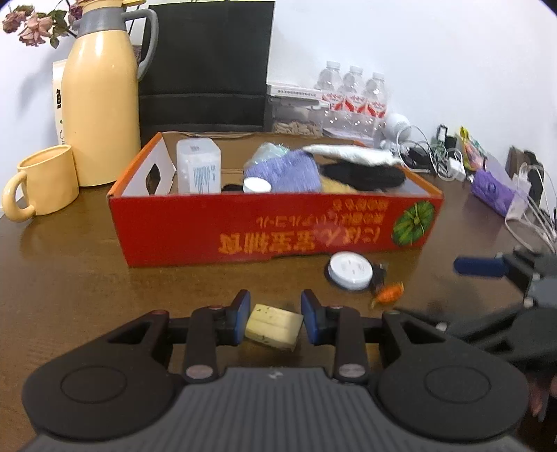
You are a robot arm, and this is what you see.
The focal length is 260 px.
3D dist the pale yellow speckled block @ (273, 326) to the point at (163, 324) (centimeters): 7
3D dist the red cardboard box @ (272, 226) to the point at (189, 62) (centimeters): 40
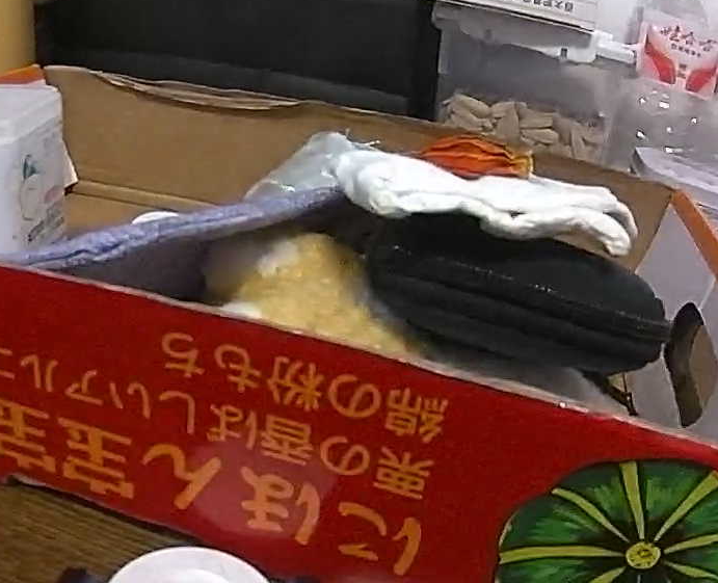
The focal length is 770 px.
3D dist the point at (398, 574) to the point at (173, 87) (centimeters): 28
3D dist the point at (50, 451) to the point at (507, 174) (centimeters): 14
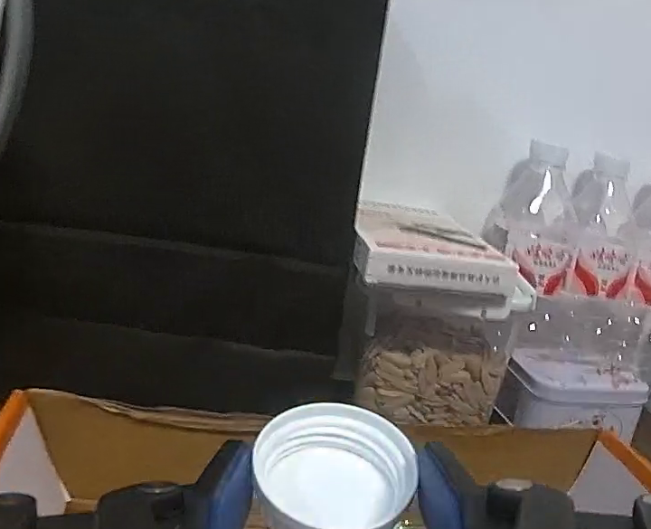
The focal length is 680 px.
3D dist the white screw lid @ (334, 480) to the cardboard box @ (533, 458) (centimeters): 26
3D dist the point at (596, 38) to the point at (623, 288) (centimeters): 22
